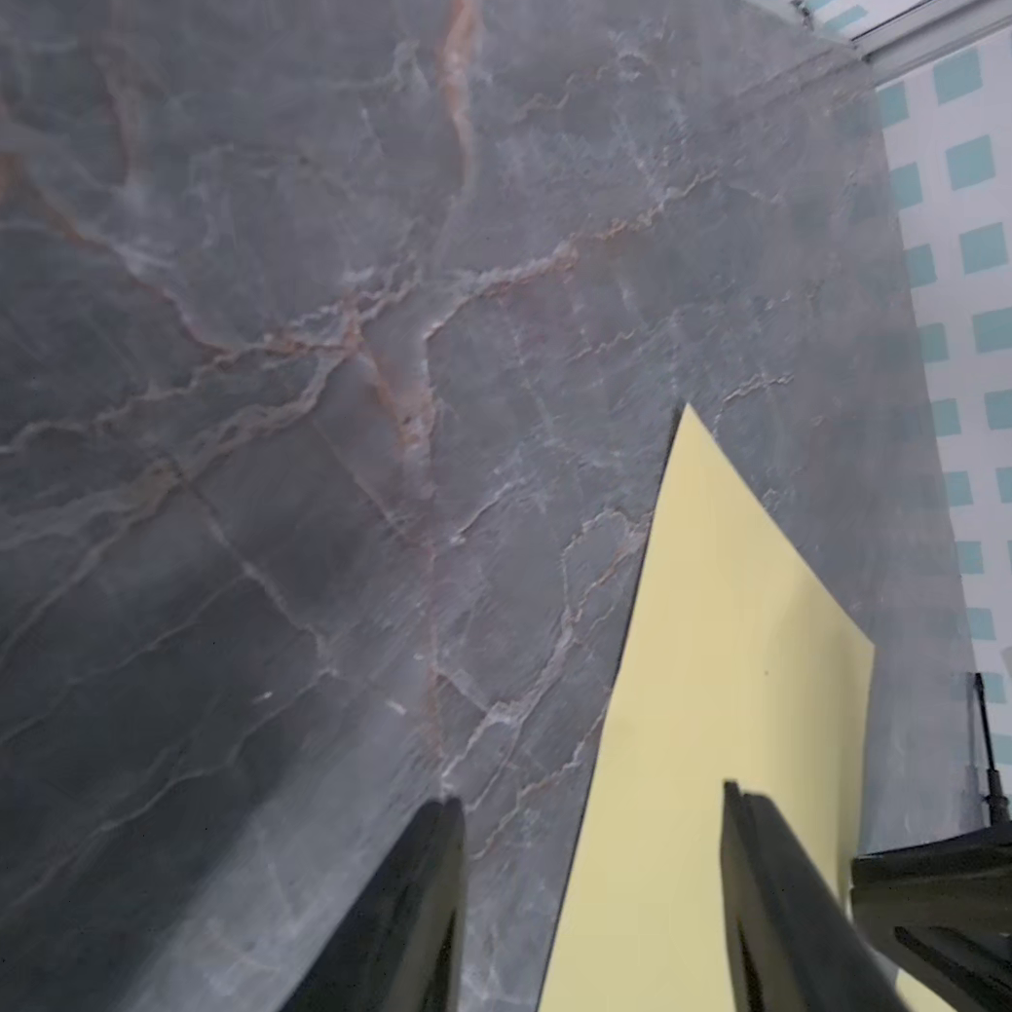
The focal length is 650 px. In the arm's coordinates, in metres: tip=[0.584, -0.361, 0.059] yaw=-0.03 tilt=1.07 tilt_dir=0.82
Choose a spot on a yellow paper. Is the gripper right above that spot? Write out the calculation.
Yellow paper: pixel (747, 662)
Where the gripper would land: (422, 804)
Gap right in the picture: about 0.131 m
Gap up in the picture: about 0.021 m
Picture right, in the arm's axes = (cos(yaw), sin(yaw)) = (cos(-0.03), sin(-0.03)) = (1.000, -0.030)
Picture up, in the arm's axes = (-sin(yaw), cos(yaw)) = (0.030, 1.000)
Move = gap right * picture right + gap up * picture up = 0.131 * (1.000, -0.030) + 0.021 * (0.030, 1.000) = (0.132, 0.017) m
Goal = tip + move = (0.584, -0.361) + (0.132, 0.017) = (0.716, -0.344) m
Distance to move = sqrt(0.132^2 + 0.017^2) = 0.133 m
Lined up (within 0.02 m)? 0.133 >= 0.02, so no
